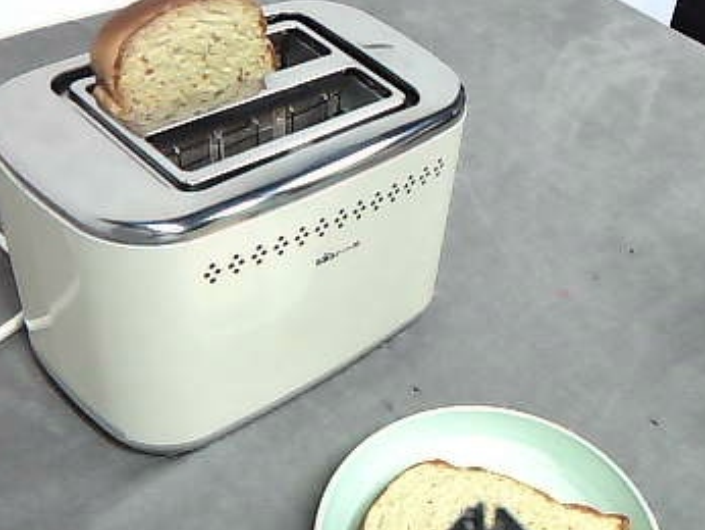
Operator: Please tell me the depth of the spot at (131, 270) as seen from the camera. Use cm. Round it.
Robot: Roughly 45cm.
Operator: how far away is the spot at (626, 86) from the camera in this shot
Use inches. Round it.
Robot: Roughly 37in.
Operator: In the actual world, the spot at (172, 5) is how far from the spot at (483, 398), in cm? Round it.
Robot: Roughly 30cm.
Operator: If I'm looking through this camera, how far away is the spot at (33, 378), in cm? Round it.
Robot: Roughly 60cm.
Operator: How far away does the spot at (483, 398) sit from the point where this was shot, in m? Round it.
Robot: Roughly 0.61m.
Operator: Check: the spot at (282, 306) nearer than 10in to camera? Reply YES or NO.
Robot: NO.
